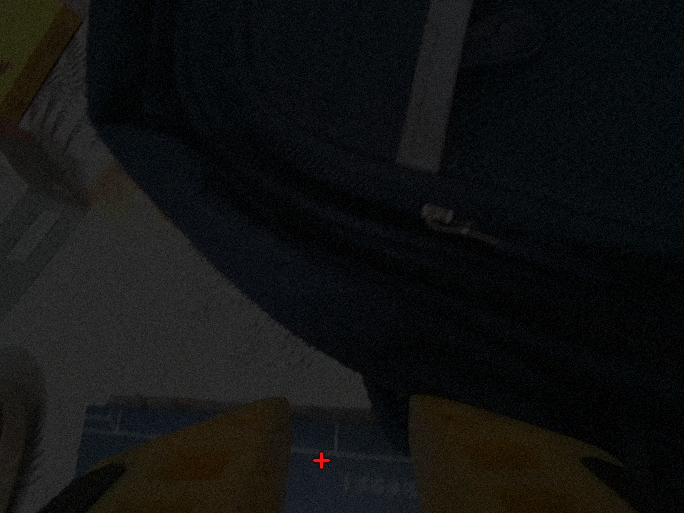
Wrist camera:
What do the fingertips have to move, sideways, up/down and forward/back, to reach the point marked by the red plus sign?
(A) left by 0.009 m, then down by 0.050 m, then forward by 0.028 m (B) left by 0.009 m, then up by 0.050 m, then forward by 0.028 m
A
